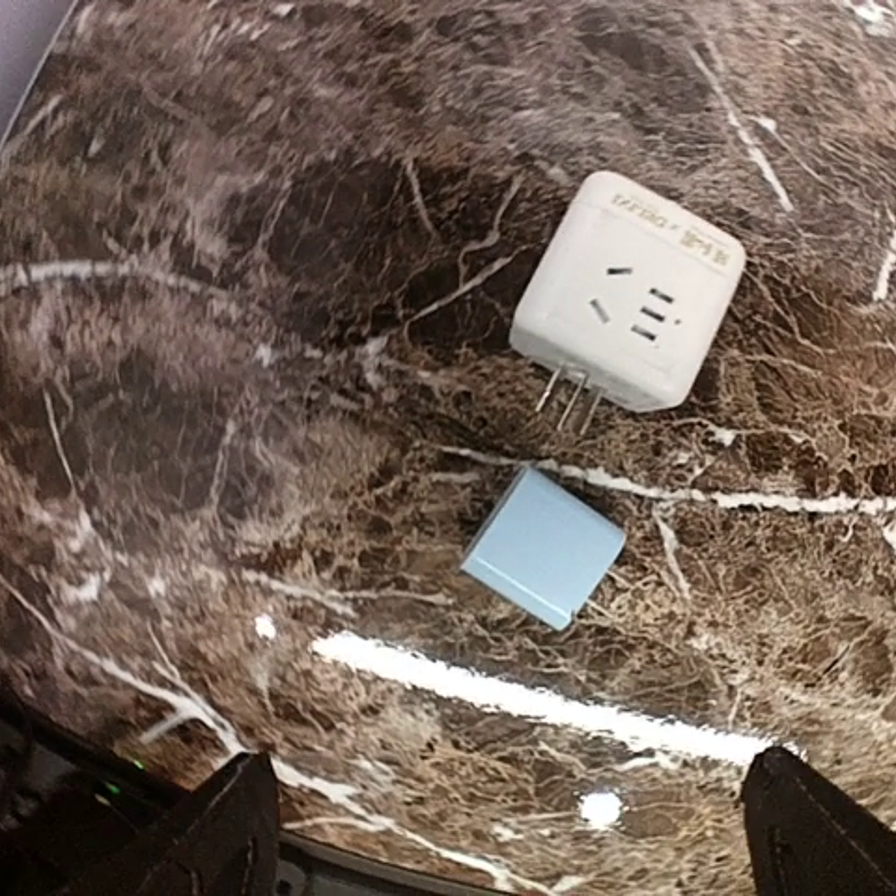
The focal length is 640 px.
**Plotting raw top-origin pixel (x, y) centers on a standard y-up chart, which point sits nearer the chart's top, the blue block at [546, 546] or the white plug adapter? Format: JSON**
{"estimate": "the blue block"}

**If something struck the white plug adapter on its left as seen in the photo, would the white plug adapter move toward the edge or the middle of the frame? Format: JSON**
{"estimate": "the edge"}

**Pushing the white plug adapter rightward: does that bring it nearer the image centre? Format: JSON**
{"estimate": "no"}

